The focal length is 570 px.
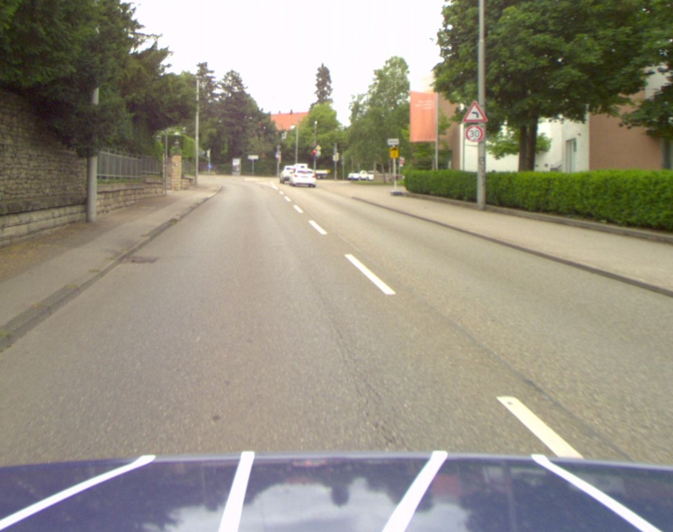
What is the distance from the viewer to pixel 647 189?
13303 mm

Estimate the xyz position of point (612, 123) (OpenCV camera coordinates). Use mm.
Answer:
(14242, -7741, 31719)

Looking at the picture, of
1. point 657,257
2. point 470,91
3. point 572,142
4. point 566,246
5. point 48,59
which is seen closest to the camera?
point 48,59

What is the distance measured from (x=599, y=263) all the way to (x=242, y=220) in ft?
31.3

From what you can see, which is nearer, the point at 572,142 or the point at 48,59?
the point at 48,59

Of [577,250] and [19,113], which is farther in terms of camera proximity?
[577,250]

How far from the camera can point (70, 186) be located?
41.1ft

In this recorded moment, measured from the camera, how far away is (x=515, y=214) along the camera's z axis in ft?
61.7

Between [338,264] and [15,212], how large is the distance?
5615mm

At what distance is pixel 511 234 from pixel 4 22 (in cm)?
1239

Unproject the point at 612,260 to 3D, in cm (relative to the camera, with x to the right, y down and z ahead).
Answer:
(484, -21, 1126)

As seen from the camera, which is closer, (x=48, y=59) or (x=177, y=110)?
(x=48, y=59)

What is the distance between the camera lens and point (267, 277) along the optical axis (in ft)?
28.1

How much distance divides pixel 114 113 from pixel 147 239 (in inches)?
114

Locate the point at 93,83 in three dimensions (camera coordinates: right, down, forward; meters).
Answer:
(-4.65, -3.43, 9.84)

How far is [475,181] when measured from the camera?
22.8 metres

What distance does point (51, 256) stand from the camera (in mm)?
9213

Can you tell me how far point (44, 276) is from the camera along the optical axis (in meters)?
7.71

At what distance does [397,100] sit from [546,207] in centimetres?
3441

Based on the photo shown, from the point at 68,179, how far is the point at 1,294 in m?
6.46

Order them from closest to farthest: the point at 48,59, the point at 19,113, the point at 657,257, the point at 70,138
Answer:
the point at 48,59
the point at 19,113
the point at 70,138
the point at 657,257

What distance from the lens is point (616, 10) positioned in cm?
1850

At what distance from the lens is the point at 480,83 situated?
2158 centimetres
